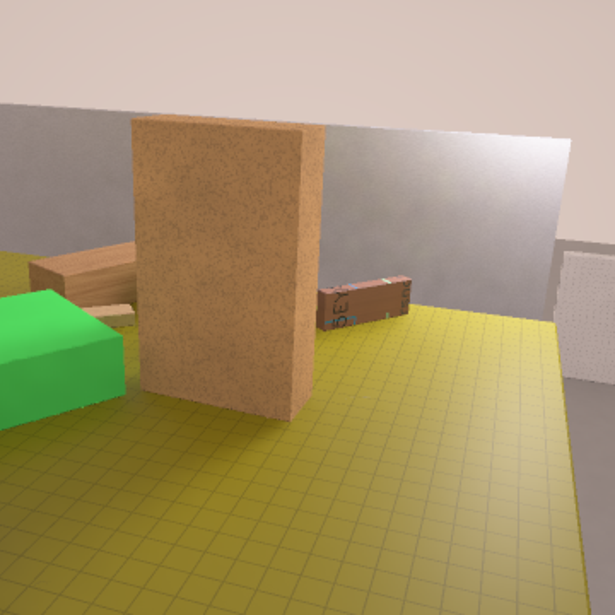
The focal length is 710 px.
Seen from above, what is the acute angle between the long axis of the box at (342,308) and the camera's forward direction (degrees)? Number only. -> 55
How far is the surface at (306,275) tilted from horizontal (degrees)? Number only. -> 90
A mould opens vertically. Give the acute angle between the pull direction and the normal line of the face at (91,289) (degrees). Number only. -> 90
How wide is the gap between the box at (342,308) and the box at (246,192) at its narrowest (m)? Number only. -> 0.124
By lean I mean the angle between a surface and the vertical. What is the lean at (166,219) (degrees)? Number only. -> 0
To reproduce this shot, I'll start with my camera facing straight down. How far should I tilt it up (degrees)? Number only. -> 71
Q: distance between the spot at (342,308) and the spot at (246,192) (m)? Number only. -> 0.224
